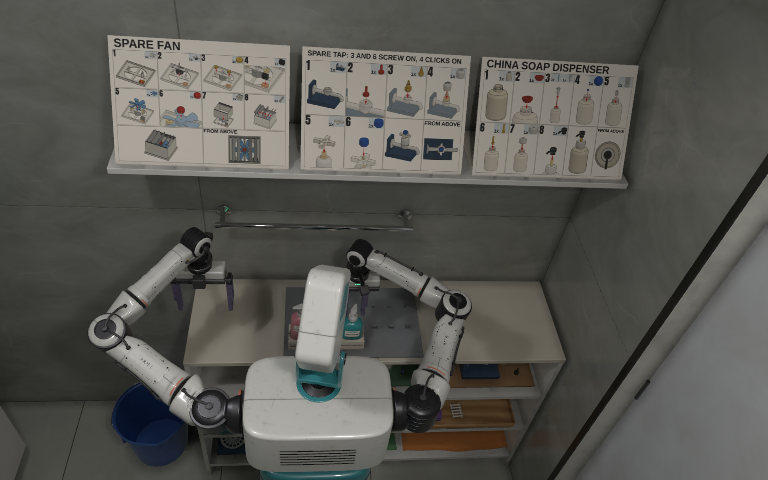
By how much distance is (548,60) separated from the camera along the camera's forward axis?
1.586m

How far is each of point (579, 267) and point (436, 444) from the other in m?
1.028

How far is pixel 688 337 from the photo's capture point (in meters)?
1.561

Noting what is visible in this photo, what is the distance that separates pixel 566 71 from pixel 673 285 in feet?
1.966

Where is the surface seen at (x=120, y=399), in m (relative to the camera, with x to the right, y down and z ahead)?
(-1.015, 0.615, 2.390)

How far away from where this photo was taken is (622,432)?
73.66 inches

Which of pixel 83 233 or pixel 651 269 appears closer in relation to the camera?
pixel 651 269

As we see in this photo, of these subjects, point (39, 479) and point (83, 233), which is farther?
point (39, 479)

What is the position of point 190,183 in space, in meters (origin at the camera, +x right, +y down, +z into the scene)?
(-0.578, -0.169, 1.852)

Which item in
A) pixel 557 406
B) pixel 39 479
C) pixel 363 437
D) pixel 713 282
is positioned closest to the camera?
pixel 363 437

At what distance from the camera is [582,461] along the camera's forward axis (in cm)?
209.4

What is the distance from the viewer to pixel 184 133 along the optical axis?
59.97 inches

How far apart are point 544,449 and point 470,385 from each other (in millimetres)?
370

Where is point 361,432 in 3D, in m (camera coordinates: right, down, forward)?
(-0.048, 0.413, 1.330)

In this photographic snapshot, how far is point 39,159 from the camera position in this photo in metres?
1.747

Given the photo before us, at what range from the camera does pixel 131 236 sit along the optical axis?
6.514ft

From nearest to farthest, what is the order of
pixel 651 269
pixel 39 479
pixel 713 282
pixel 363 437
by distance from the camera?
1. pixel 363 437
2. pixel 713 282
3. pixel 651 269
4. pixel 39 479

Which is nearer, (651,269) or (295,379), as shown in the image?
(295,379)

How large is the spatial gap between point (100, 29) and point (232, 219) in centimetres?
67.9

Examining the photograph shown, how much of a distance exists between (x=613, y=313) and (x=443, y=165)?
669mm

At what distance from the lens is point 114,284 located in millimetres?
2140

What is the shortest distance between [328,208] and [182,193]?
1.460 feet

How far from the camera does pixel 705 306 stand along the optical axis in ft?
4.914
